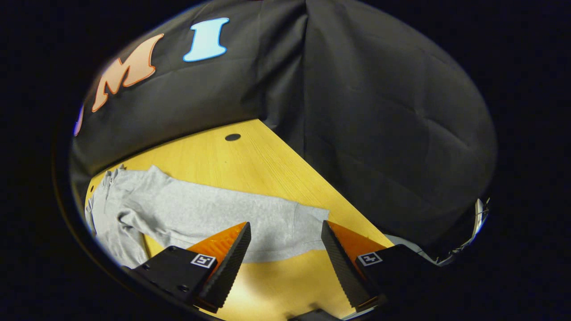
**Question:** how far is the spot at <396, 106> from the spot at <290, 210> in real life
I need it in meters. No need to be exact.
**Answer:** 0.51 meters

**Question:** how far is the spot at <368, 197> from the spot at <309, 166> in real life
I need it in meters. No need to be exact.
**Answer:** 0.44 meters

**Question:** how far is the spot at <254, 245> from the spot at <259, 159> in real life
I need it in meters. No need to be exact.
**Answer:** 0.24 meters

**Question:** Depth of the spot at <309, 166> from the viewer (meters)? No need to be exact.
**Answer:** 0.35 meters

